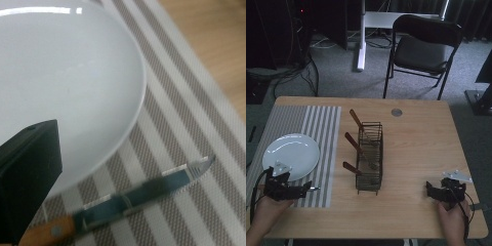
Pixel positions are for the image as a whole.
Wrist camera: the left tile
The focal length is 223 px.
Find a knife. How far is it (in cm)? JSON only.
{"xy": [139, 197], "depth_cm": 14.5}
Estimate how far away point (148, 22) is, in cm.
23.0
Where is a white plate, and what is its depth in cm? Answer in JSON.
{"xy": [15, 87], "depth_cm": 17.7}
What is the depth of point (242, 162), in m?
0.167
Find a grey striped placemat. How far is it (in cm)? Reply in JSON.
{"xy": [190, 123], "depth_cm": 17.9}
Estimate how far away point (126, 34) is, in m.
0.193
